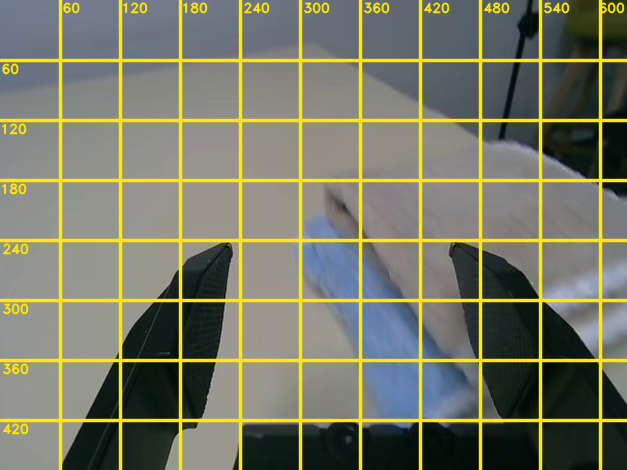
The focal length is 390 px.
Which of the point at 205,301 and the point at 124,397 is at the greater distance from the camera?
the point at 205,301
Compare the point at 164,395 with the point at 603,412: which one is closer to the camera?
the point at 603,412
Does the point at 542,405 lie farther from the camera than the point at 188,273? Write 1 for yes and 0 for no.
0
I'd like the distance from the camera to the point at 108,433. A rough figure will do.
~64 millimeters
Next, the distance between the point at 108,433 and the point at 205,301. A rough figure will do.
~41 millimeters
